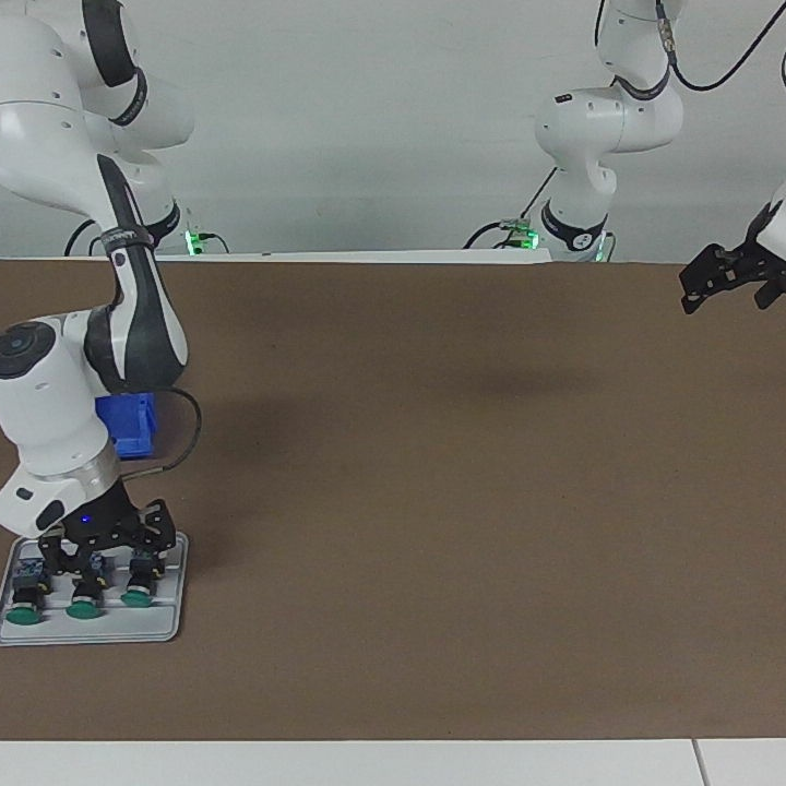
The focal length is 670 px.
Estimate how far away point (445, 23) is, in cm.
150.4
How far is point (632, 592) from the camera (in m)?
0.891
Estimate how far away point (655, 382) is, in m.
1.093
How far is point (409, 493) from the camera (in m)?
0.973
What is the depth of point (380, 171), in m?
1.826
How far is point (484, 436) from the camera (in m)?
1.034
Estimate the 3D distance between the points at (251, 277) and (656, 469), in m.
0.747
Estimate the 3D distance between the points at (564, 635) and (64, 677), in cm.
62.6
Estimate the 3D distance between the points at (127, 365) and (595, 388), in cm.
73.4
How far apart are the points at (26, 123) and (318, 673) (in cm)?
69.7
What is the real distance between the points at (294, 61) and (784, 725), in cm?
154.0
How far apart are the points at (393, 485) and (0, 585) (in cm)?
54.2
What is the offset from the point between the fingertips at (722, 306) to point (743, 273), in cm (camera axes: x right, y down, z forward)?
-2.1, -2.4, -8.1
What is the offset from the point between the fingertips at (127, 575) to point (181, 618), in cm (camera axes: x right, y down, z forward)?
5.8, 6.4, 3.5
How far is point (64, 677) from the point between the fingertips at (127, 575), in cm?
14.3
